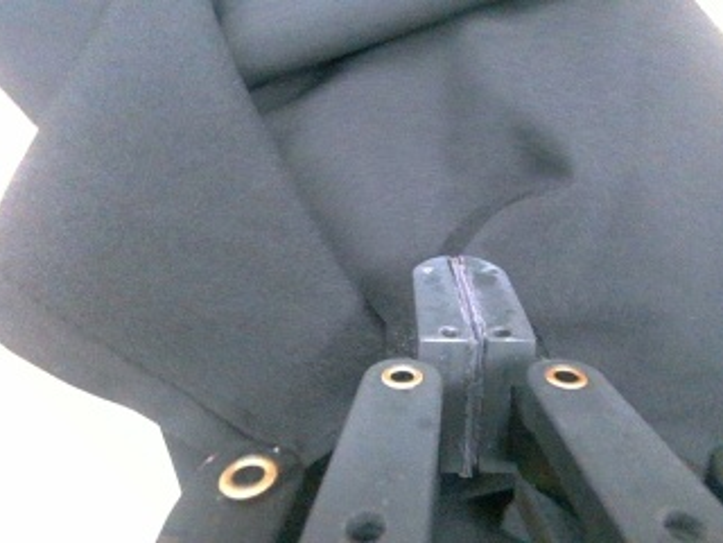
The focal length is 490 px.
the point at x=211, y=306 observed depth:
13.4 cm.
the point at x=572, y=132 to the point at x=211, y=306 dist:
13.4 cm.
depth to the point at x=642, y=75:
17.5 cm.
the point at x=577, y=78 distance from viewpoint:
17.4 cm.
the point at x=642, y=75 to the point at x=152, y=48 dist:
17.0 cm.
range the point at x=59, y=62 to the point at x=577, y=78:
17.3 cm.
the point at x=152, y=48 camera range:
15.0 cm.
